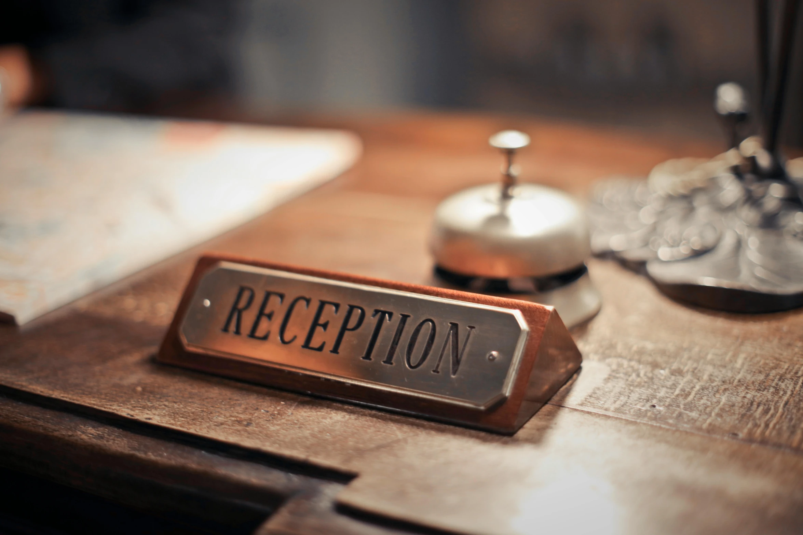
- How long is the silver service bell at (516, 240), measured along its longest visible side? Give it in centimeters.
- Estimated 8.7 centimeters.
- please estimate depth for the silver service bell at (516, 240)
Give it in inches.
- Estimated at 16.4 inches.
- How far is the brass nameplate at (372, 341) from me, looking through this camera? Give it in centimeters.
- Depth: 38.4 centimeters.
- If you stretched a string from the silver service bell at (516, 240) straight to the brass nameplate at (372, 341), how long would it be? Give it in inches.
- roughly 3.4 inches
